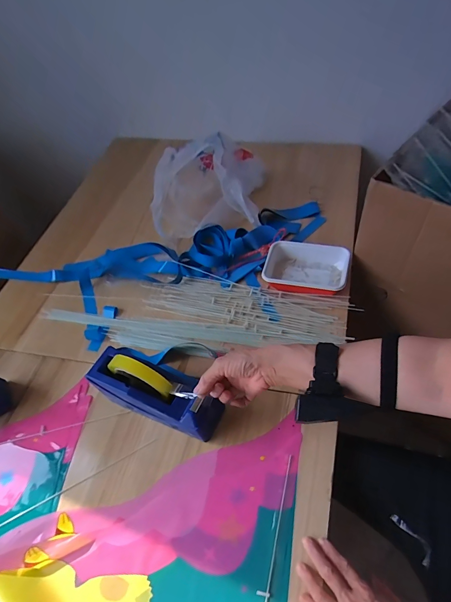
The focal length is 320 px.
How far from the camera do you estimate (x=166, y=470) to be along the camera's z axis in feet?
1.618

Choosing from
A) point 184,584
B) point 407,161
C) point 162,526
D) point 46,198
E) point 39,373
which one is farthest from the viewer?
point 46,198

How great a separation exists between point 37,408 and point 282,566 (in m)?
0.498

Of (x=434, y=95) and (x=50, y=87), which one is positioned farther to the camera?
(x=50, y=87)

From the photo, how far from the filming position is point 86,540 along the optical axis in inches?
17.48

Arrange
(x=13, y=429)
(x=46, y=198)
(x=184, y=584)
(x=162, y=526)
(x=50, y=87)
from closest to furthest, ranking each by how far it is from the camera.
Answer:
(x=184, y=584) → (x=162, y=526) → (x=13, y=429) → (x=50, y=87) → (x=46, y=198)

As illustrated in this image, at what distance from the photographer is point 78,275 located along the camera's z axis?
0.811m

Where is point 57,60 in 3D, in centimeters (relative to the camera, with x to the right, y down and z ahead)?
(-43.8, -62.6, 112.2)

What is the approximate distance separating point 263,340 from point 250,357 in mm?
216

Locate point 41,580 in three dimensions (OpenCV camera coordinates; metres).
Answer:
(-0.253, 0.397, 0.420)

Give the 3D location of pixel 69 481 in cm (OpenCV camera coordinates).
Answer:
(-24.5, 30.1, 51.1)

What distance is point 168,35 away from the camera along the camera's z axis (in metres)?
0.866

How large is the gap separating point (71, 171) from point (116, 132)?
31.6 cm

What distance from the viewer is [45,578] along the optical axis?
422 mm

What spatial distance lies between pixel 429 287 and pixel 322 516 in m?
0.478

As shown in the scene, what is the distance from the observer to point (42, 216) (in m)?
1.635

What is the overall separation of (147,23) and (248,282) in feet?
2.010

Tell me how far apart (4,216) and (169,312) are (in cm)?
101.7

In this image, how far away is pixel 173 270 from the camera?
76.8 cm

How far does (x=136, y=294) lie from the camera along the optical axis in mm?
756

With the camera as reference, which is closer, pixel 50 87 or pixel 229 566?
pixel 229 566

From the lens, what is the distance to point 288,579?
1.201ft

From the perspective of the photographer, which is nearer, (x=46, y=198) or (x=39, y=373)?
(x=39, y=373)
